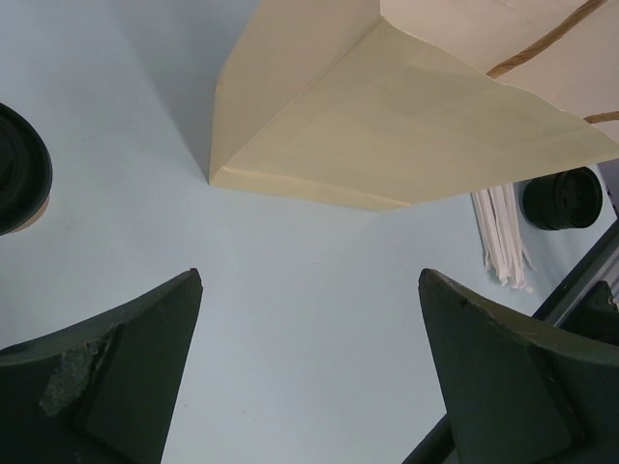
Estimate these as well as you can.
Tell me which way, left or right, the TCP should go for the black lid @ (x=24, y=157).
(A) left (B) right
(A)
